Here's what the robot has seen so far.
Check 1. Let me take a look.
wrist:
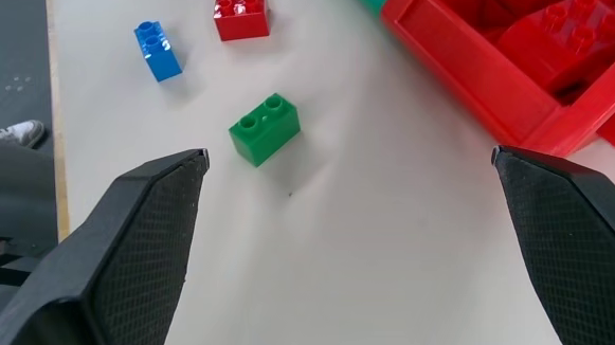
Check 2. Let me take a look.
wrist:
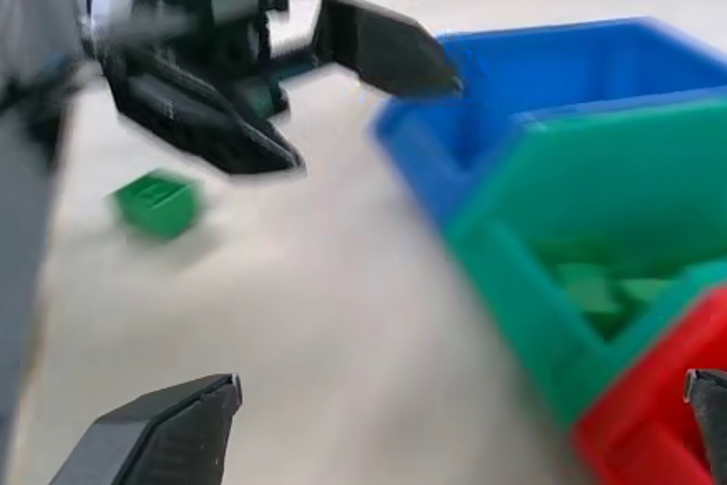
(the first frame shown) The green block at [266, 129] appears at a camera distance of 8 inches.
